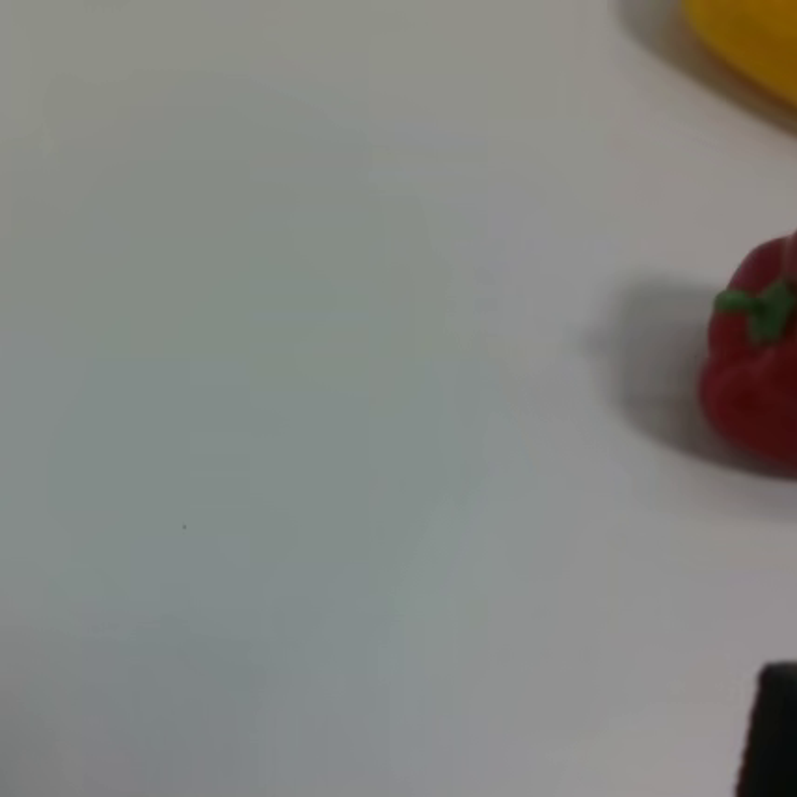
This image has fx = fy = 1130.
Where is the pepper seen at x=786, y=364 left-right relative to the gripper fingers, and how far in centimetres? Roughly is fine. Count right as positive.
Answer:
+16
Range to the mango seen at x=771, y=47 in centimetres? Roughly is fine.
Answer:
43
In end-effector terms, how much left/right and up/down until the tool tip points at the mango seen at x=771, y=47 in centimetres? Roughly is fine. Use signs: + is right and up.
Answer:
(+19, +5)
